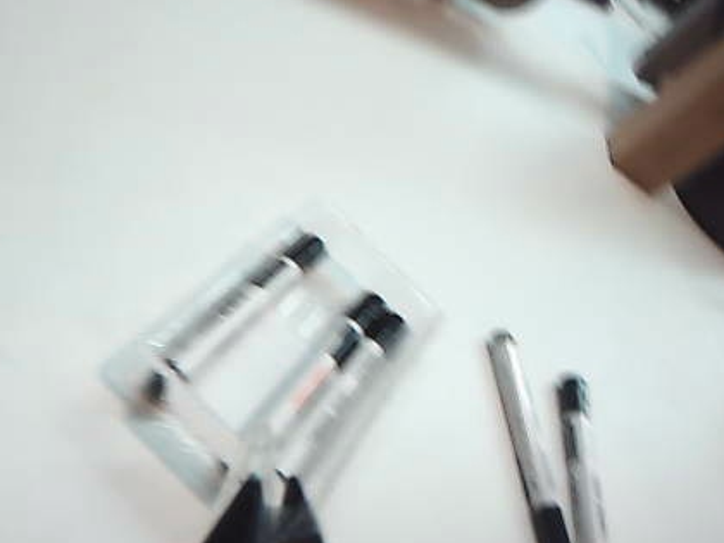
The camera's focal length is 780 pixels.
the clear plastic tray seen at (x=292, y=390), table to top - 17 millimeters.
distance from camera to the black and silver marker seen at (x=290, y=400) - 360 millimeters.
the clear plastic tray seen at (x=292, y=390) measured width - 107 millimeters.
